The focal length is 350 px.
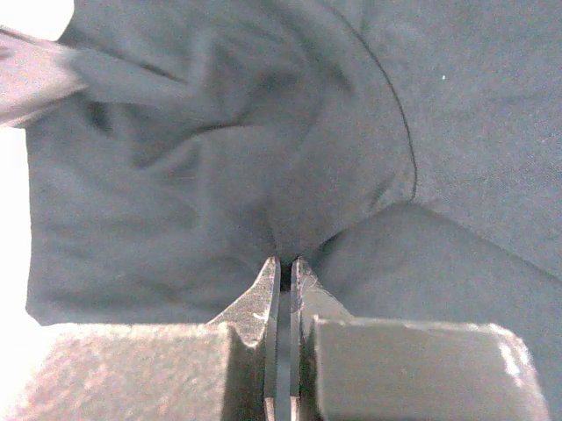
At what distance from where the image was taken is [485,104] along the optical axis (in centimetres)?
15.7

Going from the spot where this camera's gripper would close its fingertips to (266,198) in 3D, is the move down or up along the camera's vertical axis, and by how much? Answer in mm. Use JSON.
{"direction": "up", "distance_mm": 30}

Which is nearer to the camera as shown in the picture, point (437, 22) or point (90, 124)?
point (437, 22)

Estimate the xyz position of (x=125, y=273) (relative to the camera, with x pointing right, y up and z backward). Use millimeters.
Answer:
(-101, -38, -216)

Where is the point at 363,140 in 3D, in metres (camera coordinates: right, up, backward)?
(0.036, 0.034, -0.161)

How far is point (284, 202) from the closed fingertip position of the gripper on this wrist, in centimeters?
3.6

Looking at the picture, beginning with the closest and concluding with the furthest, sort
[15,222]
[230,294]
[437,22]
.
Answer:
[437,22] < [230,294] < [15,222]

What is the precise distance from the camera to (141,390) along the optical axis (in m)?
0.030

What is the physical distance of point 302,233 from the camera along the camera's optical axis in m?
0.167

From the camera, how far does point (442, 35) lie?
6.15 inches

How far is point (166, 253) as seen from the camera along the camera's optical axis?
20.3 cm

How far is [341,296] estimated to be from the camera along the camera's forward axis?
172 millimetres

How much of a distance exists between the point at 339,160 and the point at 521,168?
0.080 meters

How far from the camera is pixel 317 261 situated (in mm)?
171

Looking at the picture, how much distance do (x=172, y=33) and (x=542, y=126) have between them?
0.606 ft

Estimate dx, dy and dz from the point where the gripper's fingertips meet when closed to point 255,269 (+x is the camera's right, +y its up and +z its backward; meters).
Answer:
(-0.014, -0.008, -0.039)

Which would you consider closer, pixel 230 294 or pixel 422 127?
pixel 422 127

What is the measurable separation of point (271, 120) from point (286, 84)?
0.019 metres

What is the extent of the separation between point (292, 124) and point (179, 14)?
3.39 inches

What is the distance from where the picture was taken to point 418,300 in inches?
6.59

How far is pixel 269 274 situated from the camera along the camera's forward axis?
118mm

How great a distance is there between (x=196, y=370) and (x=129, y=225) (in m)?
0.200

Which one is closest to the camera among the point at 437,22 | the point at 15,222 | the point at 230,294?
the point at 437,22

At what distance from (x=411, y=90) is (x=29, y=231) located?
266mm

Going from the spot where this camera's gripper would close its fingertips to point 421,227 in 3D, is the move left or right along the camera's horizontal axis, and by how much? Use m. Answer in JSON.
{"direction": "right", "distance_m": 0.068}

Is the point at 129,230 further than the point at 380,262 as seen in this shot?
Yes

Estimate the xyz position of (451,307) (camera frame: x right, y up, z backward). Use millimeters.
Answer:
(81, -46, -167)
